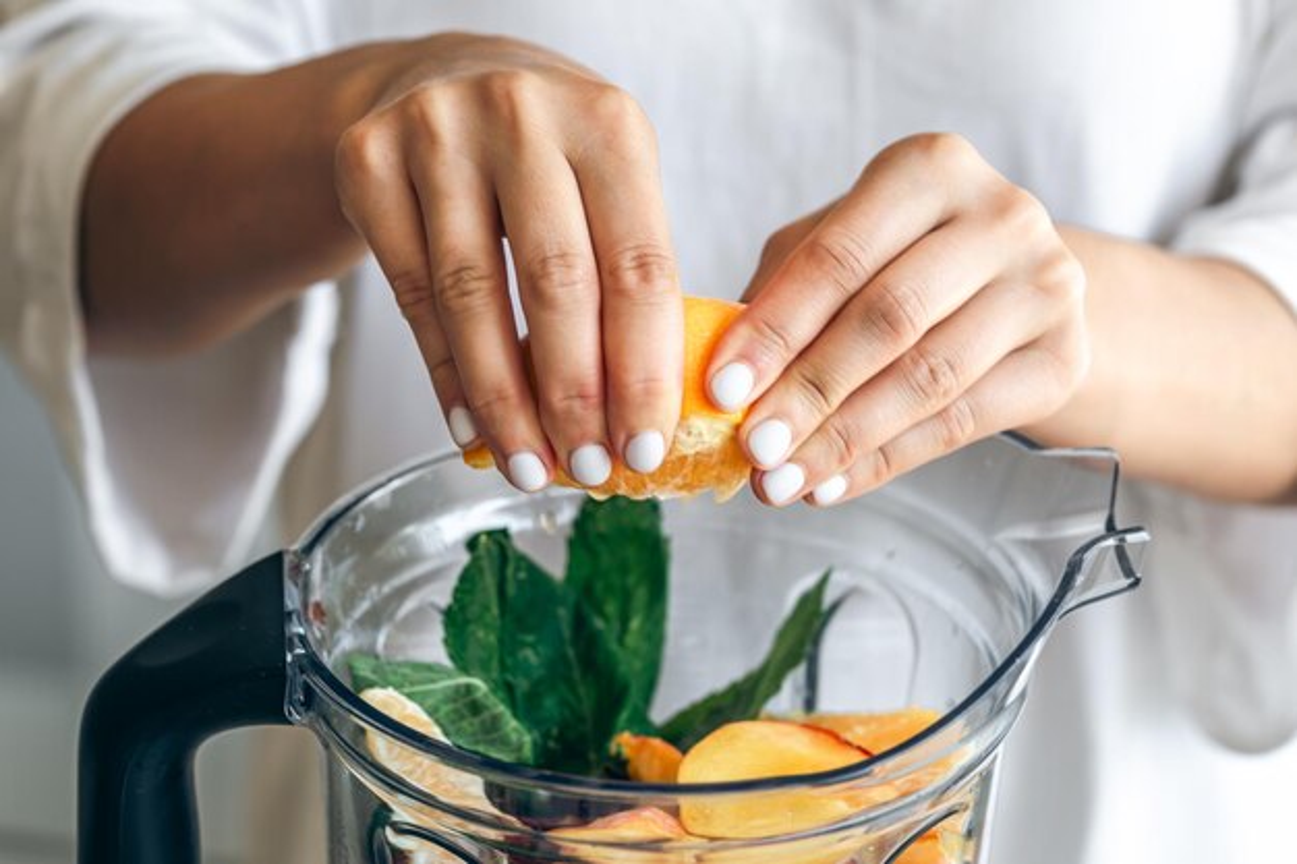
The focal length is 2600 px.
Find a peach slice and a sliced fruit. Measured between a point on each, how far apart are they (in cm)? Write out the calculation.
Peach slice: pixel (769, 763), depth ≈ 59.6 cm
Sliced fruit: pixel (695, 429), depth ≈ 61.5 cm
Offset across the image ≈ 7.8 cm
Depth offset = 61.5 - 59.6 = 1.9 cm
Distance = √(offset across the image² + depth offset²) = √(7.8² + 1.9²) = 8.0 cm
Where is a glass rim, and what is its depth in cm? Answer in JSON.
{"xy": [703, 788], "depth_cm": 54.3}
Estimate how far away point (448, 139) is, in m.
0.646
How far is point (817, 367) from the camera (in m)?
0.627
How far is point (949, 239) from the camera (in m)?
0.656
